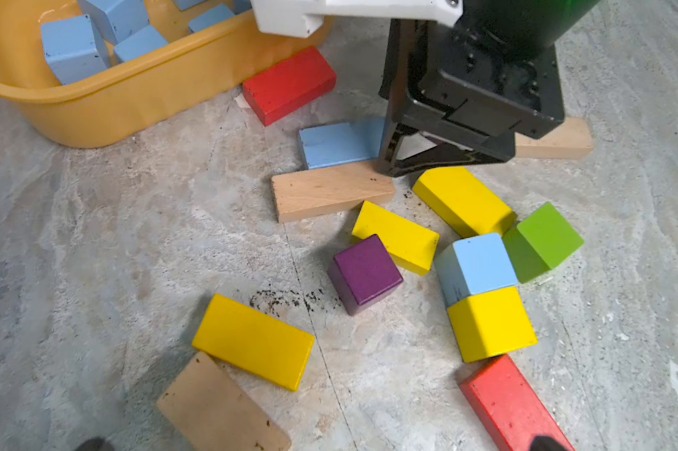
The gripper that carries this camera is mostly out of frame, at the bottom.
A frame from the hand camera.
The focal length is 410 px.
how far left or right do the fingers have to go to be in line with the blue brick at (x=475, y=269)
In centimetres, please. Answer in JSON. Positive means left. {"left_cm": -8.6}
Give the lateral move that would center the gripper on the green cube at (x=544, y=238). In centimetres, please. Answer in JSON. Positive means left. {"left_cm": -13.1}
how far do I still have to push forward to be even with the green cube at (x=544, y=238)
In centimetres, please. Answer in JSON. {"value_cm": 14.5}
